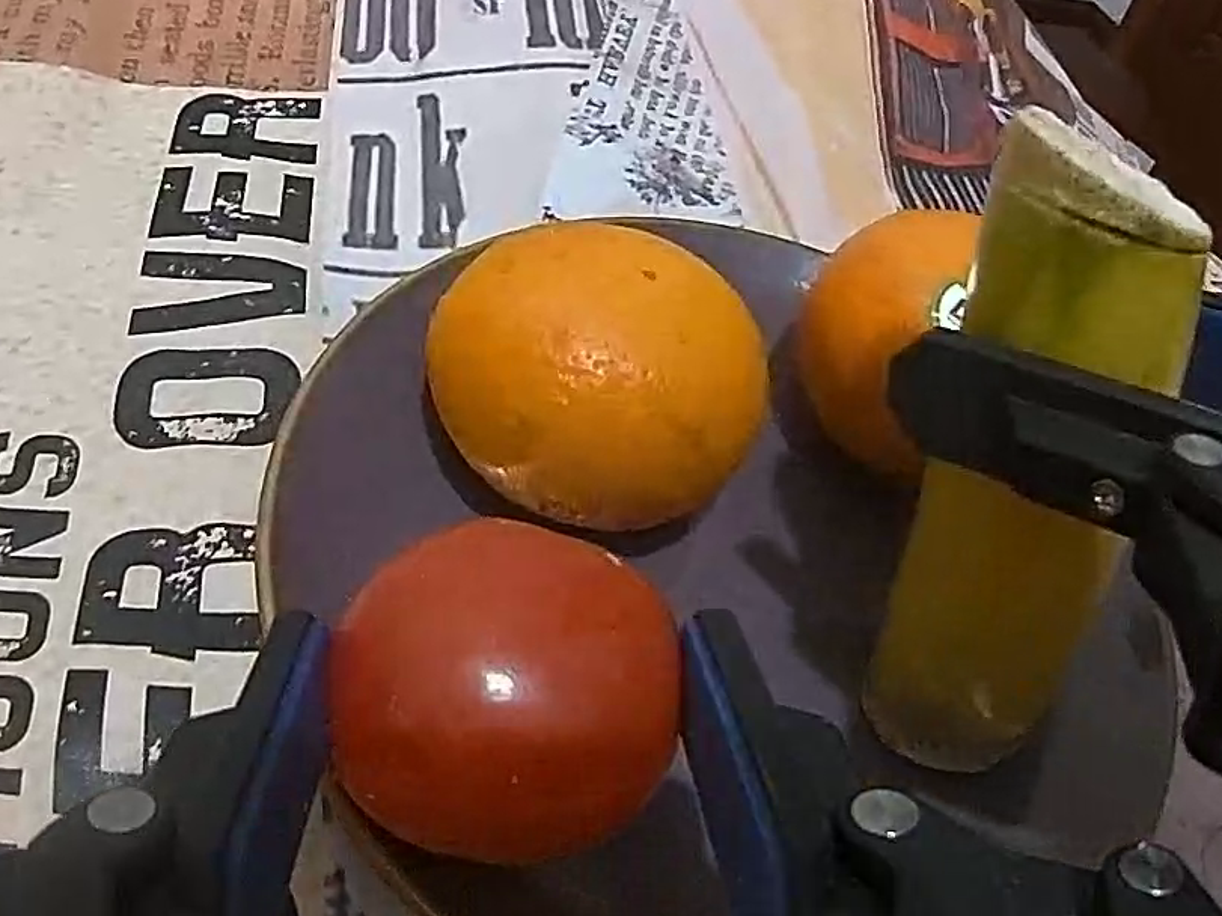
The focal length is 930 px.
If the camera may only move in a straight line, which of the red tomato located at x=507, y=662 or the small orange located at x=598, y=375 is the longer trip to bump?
the small orange
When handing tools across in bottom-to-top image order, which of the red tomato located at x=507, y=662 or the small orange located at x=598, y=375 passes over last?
the small orange
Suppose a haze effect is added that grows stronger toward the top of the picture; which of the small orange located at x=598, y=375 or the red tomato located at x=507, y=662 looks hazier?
the small orange
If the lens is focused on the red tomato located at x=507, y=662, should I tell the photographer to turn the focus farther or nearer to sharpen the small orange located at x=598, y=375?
farther
